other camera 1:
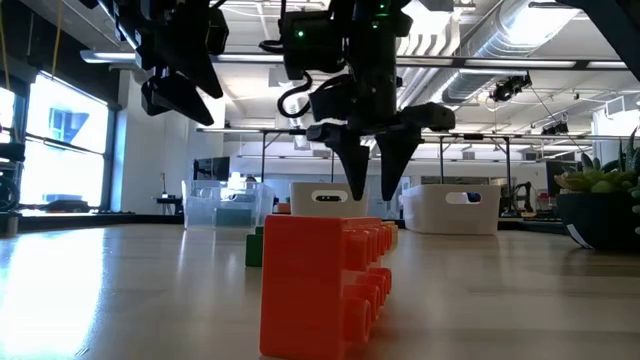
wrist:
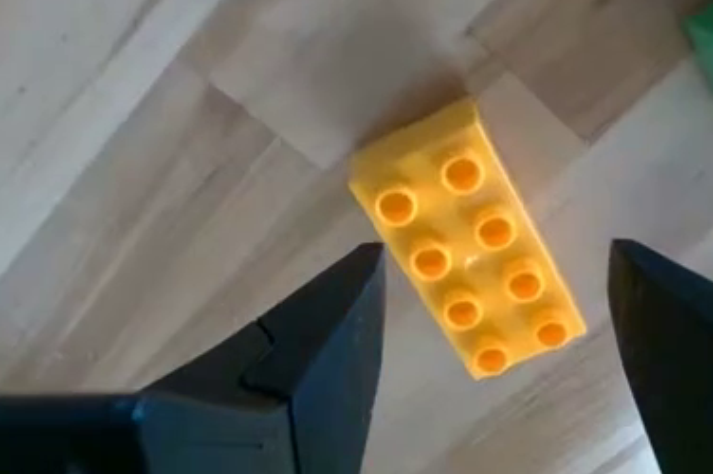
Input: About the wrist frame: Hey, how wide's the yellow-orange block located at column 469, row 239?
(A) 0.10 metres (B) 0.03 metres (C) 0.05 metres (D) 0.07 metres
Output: B
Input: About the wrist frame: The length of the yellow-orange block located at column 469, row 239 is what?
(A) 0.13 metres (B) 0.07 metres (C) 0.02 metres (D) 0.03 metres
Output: B
